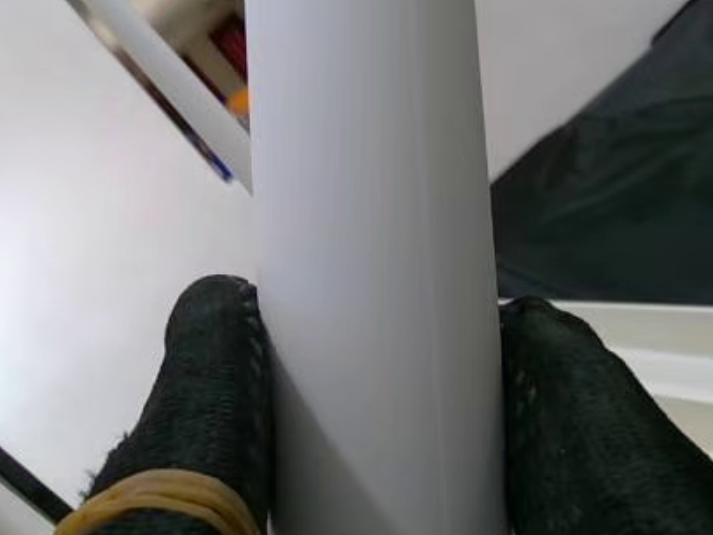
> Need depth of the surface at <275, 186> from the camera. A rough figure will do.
~8 centimetres
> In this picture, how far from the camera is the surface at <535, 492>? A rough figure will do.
~7 centimetres
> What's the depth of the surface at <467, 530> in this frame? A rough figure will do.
~8 centimetres
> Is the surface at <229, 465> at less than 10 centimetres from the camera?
Yep
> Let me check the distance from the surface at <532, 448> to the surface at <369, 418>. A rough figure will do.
~2 centimetres
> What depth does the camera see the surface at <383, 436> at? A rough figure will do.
~8 centimetres
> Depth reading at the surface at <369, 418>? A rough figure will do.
~8 centimetres
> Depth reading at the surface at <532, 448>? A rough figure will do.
~8 centimetres
